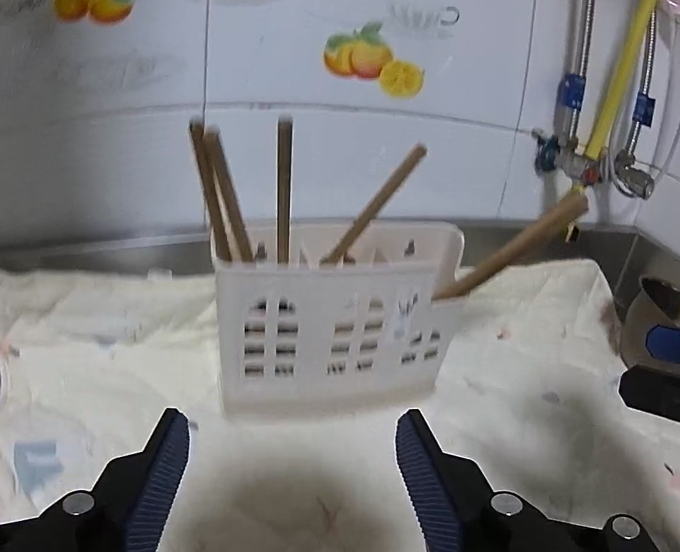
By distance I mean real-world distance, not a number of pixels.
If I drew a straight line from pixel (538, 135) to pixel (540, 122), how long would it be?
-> 1.6 cm
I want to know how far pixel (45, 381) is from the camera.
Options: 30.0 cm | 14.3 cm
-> 30.0 cm
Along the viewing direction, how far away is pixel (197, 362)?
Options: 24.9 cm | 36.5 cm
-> 36.5 cm
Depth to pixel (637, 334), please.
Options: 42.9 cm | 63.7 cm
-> 42.9 cm
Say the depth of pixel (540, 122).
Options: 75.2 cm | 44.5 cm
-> 44.5 cm
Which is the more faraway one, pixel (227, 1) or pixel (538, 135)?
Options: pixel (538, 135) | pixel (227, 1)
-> pixel (538, 135)
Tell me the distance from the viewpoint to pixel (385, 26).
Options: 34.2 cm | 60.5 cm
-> 34.2 cm
